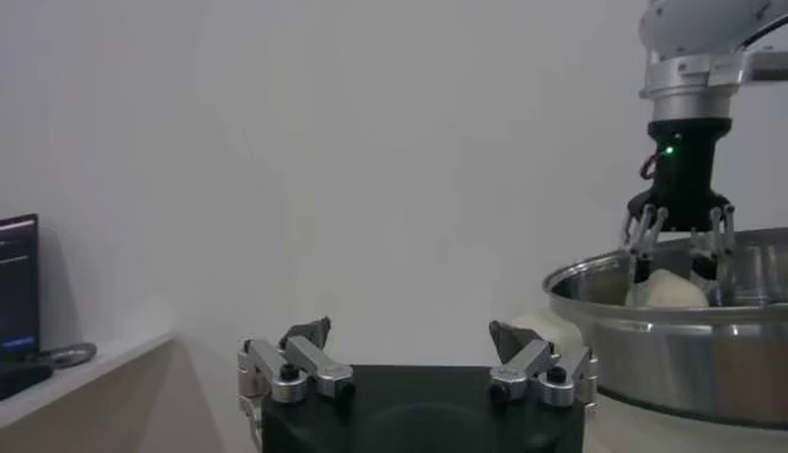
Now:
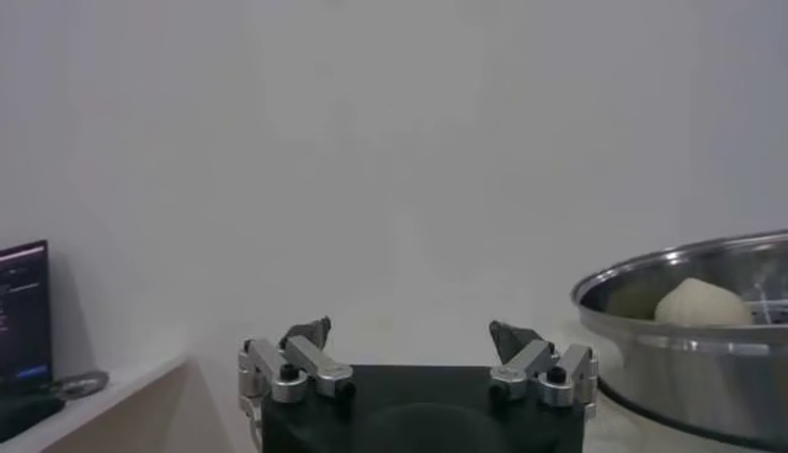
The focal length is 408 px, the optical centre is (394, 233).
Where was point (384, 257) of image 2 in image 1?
[372, 244]
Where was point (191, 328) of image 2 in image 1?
[179, 305]
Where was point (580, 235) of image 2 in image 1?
[561, 231]
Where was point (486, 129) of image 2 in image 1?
[476, 124]
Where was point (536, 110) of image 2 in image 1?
[524, 107]
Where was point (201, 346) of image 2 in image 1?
[188, 324]
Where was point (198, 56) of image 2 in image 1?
[196, 37]
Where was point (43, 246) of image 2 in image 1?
[33, 220]
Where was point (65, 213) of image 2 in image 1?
[57, 187]
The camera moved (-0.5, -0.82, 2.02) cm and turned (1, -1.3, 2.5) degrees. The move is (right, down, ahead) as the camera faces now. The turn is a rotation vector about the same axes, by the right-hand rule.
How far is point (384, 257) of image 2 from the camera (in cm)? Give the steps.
Match in image 1: (372, 244)
Lens distortion: small
With the camera's turn undone = (372, 244) rotated by (-1, 1.3, -2.5) degrees = (382, 252)
Parallax in y = 252 − 257 = -5 px, too small to triangulate
Depth ≈ 70.3 cm
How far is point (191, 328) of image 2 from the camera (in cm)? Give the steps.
Match in image 1: (179, 305)
Lens distortion: small
With the camera's turn undone = (179, 305) rotated by (-1, 1.3, -2.5) degrees = (193, 321)
Parallax in y = 321 − 328 = -7 px, too small to triangulate
Depth ≈ 75.2 cm
